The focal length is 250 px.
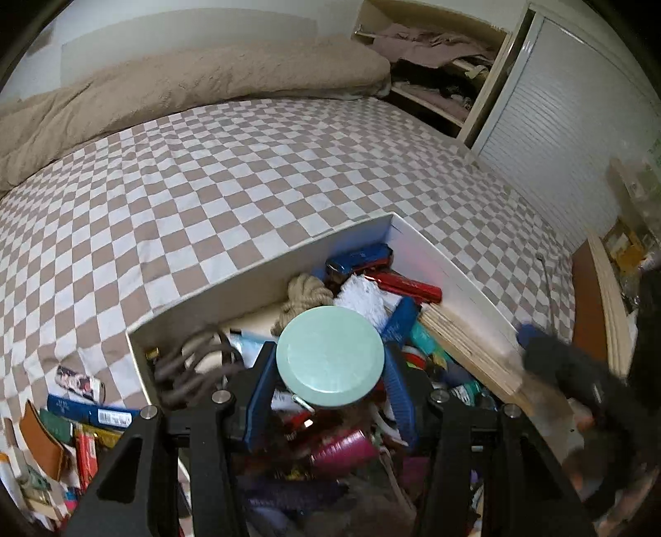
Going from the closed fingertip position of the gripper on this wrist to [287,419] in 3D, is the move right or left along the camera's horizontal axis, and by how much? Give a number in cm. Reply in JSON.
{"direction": "left", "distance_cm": 2.6}

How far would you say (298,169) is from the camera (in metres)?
0.456

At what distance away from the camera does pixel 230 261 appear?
304mm

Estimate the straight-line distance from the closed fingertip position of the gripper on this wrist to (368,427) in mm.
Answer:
69

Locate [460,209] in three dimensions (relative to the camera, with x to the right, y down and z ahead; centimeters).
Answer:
(30.8, -17.3, 51.7)

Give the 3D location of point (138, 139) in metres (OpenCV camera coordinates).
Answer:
(-0.493, -0.375, 0.438)

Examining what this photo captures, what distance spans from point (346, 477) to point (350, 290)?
0.477ft

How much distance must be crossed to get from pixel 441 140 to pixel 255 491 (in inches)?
42.33

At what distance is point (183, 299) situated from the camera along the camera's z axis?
0.466 feet

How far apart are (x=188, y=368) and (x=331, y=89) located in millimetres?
1028

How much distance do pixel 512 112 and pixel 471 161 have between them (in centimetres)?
30.4

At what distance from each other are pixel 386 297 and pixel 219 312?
0.483 ft

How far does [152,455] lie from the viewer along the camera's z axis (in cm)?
4.7

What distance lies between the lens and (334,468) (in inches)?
5.00

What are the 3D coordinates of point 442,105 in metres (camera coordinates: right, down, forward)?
(0.517, -0.809, 0.855)

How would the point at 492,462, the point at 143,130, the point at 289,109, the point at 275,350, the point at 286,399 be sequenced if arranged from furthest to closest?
the point at 289,109, the point at 143,130, the point at 286,399, the point at 275,350, the point at 492,462

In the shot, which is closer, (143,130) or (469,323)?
(469,323)

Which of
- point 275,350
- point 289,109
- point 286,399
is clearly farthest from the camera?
point 289,109

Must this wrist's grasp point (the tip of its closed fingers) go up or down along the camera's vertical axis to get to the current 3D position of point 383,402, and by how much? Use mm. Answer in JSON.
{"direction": "down", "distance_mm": 51}

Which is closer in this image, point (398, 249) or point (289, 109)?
point (398, 249)

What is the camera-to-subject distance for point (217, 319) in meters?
0.178

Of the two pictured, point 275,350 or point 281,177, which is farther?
point 281,177

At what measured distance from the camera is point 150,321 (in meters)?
0.129

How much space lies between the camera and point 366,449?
0.440 ft

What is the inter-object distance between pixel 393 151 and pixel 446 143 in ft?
1.175

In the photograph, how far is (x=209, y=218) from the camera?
1.108 ft

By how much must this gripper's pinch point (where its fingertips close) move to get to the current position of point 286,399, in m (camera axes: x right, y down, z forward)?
(-0.028, 0.042, 0.024)
